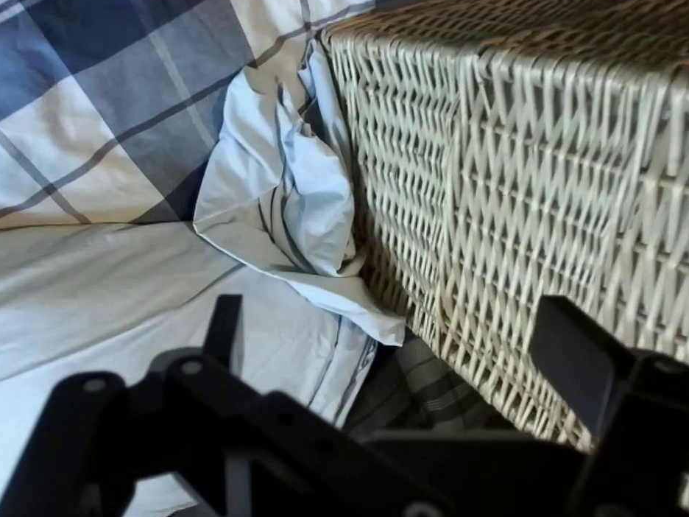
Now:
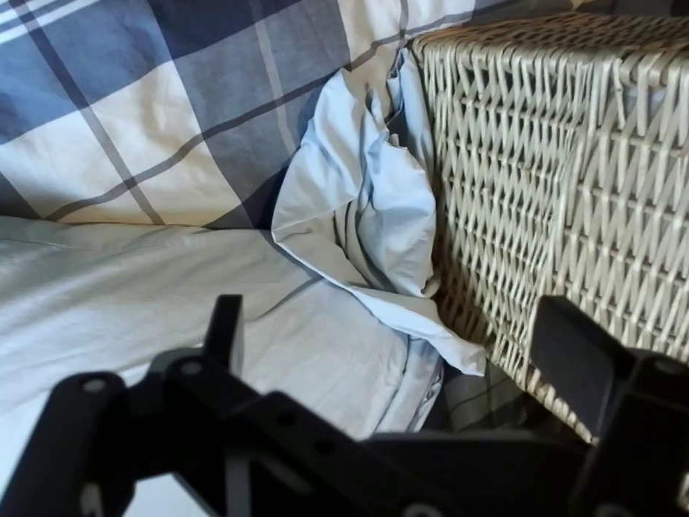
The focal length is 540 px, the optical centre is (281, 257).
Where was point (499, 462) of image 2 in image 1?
on the gripper
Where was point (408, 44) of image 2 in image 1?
[316, 35]
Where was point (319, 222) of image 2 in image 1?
[243, 210]
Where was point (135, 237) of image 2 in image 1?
[60, 238]
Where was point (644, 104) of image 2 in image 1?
[501, 96]
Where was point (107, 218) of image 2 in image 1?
[34, 221]
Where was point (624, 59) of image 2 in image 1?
[481, 54]
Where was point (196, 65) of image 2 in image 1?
[96, 78]
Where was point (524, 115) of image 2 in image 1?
[413, 103]
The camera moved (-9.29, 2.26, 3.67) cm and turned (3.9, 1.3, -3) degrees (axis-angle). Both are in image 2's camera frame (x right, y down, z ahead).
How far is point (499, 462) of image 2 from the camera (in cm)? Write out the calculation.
Match in image 1: it moves with the camera, so can't triangulate
Depth by eye ≈ 9.0 cm
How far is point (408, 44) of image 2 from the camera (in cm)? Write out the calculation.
Match in image 1: (316, 35)
Lens distortion: small
Without the rotation = (316, 35) rotated by (-3.9, -1.3, 3) degrees = (313, 79)
Shift in x = 313 − 408 = -95 px
Pixels from centre = 313 − 281 = 32 px
Depth = (focal length × move right − pixels from centre × move ahead) ÷ shift = (540 × (-9.29) − 32 × 3.67) ÷ (-95) = (-5016.6 − 117.44) ÷ (-95) = -5134.04 ÷ (-95) = 54.0 cm
